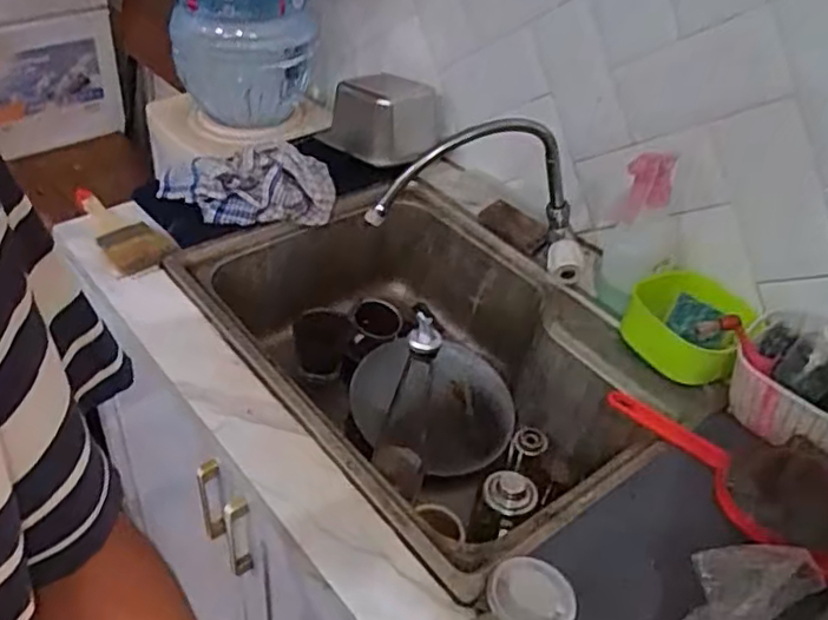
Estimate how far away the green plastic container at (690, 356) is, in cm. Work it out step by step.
Endpoints: (626, 303), (734, 357)
Real size ≈ 14.0 cm
Size in the image = sqrt((734 - 626)^2 + (357 - 303)^2) = 121 px
Focal length ≈ 730 px
Depth = focal length * real size / size in the image = 730 * 14.0 / 121 = 84.5 cm
